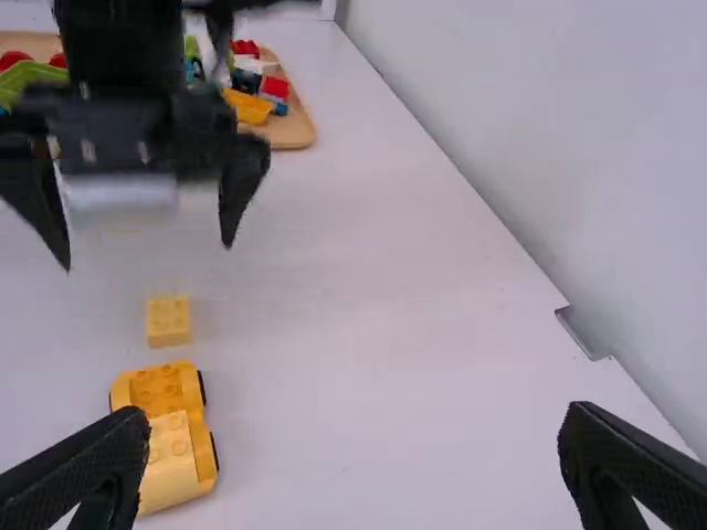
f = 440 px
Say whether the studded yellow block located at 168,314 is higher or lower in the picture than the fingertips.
higher
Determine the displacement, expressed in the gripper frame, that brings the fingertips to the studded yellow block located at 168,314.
left: 15.1 cm, down: 11.0 cm, forward: 22.5 cm
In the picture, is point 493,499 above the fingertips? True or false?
false
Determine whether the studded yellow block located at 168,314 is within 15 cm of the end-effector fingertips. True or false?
false
